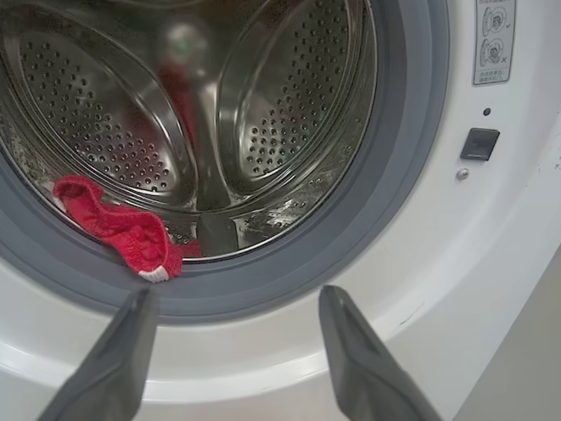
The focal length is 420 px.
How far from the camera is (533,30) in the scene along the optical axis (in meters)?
0.269

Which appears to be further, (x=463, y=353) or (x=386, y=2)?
(x=463, y=353)

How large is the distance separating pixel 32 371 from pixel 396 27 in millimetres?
368

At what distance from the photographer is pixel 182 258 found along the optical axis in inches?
14.69

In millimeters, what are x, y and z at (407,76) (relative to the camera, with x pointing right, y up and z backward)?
(78, 82, -270)

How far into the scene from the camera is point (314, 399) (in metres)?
0.395

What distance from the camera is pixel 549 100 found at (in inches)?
11.25

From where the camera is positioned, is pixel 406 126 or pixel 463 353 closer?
pixel 406 126

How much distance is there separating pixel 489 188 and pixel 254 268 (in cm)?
19.2

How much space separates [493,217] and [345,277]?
4.69 inches

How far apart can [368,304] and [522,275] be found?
126 millimetres

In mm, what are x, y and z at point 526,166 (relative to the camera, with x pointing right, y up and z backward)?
(171, 30, -308)

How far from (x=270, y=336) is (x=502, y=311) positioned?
203 millimetres

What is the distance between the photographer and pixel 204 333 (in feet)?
1.157

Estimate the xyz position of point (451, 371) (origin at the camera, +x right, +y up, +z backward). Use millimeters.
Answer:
(164, -156, -411)

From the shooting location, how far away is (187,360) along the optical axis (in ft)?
1.186

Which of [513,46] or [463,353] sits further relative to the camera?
[463,353]

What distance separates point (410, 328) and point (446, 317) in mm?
32

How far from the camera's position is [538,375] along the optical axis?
2.501ft

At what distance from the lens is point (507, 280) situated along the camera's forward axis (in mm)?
357

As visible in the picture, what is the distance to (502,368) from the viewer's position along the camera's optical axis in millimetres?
764
